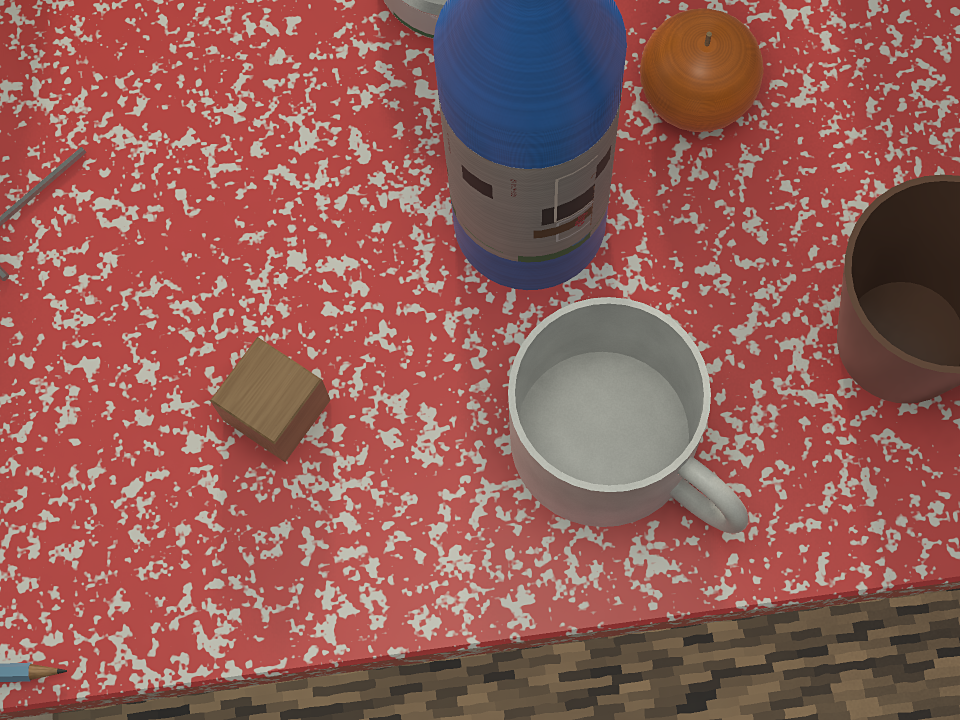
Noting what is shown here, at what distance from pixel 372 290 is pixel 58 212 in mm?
164

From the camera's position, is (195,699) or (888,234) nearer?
(888,234)

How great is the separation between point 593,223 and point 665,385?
8.8 centimetres

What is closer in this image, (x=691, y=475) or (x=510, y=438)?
(x=691, y=475)

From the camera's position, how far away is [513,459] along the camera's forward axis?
80.8 cm

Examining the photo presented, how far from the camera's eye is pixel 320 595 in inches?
31.20

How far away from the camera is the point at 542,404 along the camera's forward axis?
81.2 centimetres

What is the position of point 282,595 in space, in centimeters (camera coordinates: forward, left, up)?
(79.3, 9.2, -11.0)

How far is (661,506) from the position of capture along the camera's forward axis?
0.799 meters

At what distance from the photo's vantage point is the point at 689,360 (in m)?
0.754

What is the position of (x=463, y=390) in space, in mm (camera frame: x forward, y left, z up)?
(819, 8, -15)

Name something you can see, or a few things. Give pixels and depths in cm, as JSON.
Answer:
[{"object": "block", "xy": [271, 399], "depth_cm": 78.2}]

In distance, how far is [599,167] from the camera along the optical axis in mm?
723

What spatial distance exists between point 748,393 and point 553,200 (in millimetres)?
157

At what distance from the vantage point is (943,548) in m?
0.791

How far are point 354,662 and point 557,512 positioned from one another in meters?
0.117

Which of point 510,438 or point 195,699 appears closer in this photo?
point 510,438

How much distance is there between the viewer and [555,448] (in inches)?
31.71
